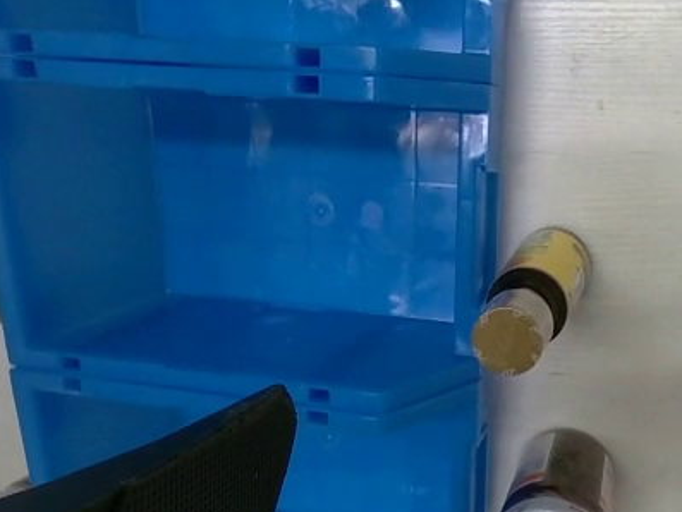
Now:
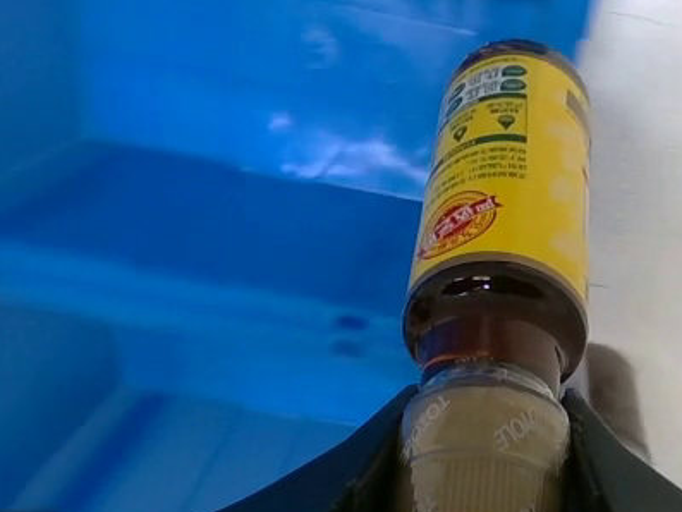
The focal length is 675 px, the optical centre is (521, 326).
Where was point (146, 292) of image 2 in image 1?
[176, 382]
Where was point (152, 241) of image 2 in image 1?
[188, 350]
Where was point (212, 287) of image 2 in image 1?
[219, 374]
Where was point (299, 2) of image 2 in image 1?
[304, 179]
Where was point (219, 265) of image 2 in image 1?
[229, 361]
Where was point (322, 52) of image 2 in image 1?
[322, 212]
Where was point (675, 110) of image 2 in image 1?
[592, 219]
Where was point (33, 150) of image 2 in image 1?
[125, 302]
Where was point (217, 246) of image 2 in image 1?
[233, 351]
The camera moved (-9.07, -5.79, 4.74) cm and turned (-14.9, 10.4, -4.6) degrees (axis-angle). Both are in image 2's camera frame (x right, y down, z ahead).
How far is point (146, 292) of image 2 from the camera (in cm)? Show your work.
Match in image 1: (176, 382)
Lens distortion: small
Without the rotation = (176, 382) rotated by (14.9, -10.4, 4.6) degrees = (-2, 163)
Shift in x = -2 − 146 = -148 px
Pixels from centre = -2 − 521 = -523 px
Depth = (focal length × move right − pixels from centre × move ahead) / shift = (675 × (-9.07) − (-523) × 4.74) / (-148) = (-6122.25 − (-2479.02)) / (-148) = -3643.23 / (-148) = 24.6 cm
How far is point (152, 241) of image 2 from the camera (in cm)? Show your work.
Match in image 1: (188, 350)
Lens distortion: small
Without the rotation = (188, 350) rotated by (14.9, -10.4, 4.6) degrees = (10, 127)
Shift in x = 10 − 152 = -142 px
Pixels from centre = 10 − 521 = -511 px
Depth = (focal length × move right − pixels from centre × move ahead) / shift = (675 × (-9.07) − (-511) × 4.74) / (-142) = (-6122.25 − (-2422.14)) / (-142) = -3700.11 / (-142) = 26.1 cm
